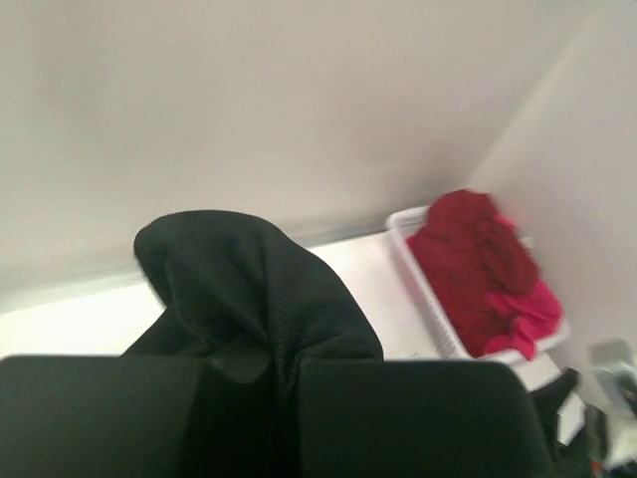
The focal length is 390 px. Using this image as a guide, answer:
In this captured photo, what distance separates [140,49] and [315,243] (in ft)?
1.690

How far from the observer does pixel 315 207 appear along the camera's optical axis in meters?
0.819

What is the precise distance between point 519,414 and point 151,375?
0.031 m

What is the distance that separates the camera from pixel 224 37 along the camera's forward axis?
46.4 centimetres

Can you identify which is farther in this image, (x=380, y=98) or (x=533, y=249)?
(x=533, y=249)

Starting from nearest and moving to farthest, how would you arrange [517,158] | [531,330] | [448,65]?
[448,65] < [531,330] < [517,158]

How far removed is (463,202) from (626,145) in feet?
0.977

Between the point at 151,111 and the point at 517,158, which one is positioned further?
the point at 517,158

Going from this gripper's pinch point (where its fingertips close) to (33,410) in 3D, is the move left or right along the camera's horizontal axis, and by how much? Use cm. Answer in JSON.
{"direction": "left", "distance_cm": 1.7}

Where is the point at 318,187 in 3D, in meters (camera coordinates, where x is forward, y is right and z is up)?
(0.771, 0.001, 0.108)

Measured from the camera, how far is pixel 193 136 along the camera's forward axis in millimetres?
561

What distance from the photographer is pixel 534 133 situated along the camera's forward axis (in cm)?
78.9

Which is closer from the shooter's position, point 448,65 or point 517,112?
point 448,65

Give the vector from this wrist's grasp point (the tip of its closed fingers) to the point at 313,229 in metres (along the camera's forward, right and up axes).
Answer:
(0.728, -0.006, 0.046)

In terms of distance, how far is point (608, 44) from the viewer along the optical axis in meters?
0.646

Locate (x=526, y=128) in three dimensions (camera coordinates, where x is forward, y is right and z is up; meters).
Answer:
(0.804, 0.431, 0.236)

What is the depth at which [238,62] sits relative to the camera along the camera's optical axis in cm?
49.6

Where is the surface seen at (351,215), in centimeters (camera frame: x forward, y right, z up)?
(90.0, 7.6, 6.2)

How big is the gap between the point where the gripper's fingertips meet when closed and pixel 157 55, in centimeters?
42.4

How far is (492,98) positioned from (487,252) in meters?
0.311

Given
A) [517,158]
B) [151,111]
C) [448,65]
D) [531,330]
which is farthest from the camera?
[517,158]

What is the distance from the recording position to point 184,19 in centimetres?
43.2

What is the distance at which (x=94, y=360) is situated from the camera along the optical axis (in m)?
0.034

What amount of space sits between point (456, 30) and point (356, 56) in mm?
165

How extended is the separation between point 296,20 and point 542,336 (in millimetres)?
695

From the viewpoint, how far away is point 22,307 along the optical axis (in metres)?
0.640

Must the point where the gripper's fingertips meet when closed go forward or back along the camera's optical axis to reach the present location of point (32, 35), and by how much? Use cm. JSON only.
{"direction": "forward", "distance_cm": 24.0}
